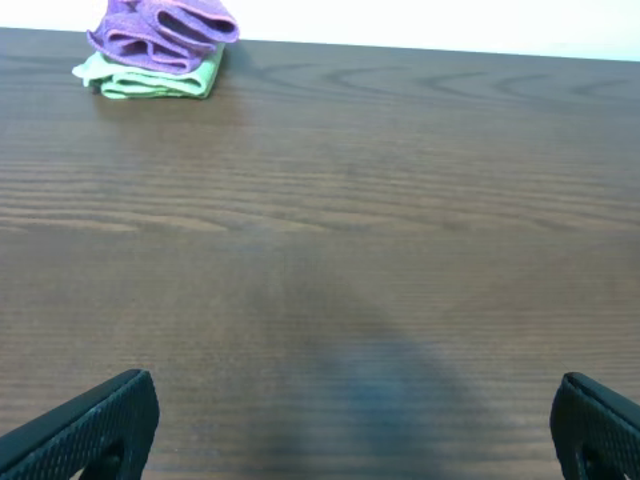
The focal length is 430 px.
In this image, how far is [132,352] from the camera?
251mm

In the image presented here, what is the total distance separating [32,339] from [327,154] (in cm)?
25.7

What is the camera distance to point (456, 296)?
285mm

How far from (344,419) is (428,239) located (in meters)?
0.151

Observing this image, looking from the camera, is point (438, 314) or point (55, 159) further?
point (55, 159)

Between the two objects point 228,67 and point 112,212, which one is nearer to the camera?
point 112,212

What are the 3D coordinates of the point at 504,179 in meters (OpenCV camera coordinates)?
(0.167, -0.055, 0.378)

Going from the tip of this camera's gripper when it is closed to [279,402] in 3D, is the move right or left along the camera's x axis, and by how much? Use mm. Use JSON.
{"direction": "left", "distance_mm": 27}

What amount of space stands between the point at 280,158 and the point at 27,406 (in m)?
0.250

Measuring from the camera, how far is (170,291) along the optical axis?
0.282m

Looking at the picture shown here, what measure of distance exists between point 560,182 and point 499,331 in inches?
7.54

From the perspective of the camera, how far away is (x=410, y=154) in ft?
1.314

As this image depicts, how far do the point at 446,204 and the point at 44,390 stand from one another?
0.965 ft

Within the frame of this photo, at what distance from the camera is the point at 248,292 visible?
283mm

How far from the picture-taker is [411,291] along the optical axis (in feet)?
0.943

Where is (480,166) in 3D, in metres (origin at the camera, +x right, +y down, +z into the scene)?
(0.149, -0.069, 0.392)

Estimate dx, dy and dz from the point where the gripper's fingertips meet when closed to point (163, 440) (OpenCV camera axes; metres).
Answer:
(-0.083, 0.065, 0.123)

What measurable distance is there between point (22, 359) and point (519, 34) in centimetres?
65.6

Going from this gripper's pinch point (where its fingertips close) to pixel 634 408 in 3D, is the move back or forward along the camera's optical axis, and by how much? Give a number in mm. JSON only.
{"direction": "back", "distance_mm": 24}

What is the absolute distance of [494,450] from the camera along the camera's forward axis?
0.710ft

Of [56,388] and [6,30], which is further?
[6,30]

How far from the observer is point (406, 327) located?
26.8 cm

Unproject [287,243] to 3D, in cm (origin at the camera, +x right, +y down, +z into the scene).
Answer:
(-2.3, 0.2, 31.4)

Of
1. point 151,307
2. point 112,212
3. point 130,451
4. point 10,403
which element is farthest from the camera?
point 112,212

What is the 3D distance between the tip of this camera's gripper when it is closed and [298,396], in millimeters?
150

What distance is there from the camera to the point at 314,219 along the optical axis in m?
0.332

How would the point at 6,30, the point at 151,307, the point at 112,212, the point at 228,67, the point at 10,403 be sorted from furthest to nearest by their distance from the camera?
1. the point at 6,30
2. the point at 228,67
3. the point at 112,212
4. the point at 151,307
5. the point at 10,403
